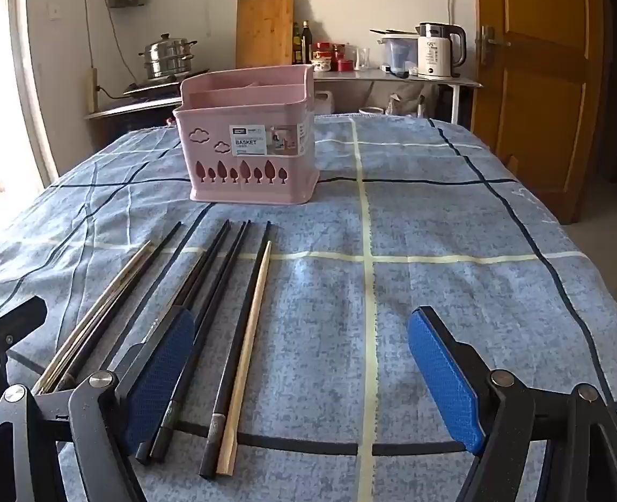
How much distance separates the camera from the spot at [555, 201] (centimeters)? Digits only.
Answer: 144.7
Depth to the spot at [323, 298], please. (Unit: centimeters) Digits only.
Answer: 23.4
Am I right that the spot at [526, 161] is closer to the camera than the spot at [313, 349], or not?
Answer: no
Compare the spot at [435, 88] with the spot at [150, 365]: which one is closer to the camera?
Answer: spot at [150, 365]
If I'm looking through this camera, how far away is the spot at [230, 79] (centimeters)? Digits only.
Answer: 37.1
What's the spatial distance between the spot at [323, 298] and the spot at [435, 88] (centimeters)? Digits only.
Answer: 161.3
